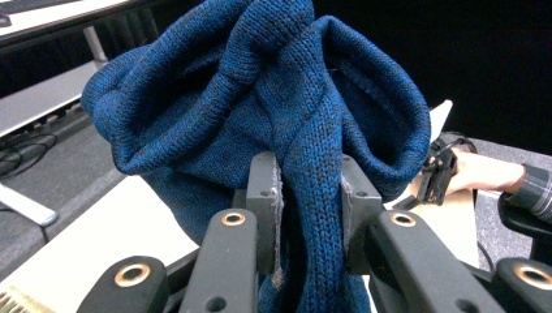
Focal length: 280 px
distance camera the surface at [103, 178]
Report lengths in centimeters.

around 147.9 centimeters

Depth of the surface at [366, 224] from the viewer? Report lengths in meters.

around 0.077 meters

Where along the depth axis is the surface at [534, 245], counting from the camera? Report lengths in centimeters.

around 45.5 centimeters

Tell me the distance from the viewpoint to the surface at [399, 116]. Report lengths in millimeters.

around 108 millimeters

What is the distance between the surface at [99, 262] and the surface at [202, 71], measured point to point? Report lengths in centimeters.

around 42.5 centimeters

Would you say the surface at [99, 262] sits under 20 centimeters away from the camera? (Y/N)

N

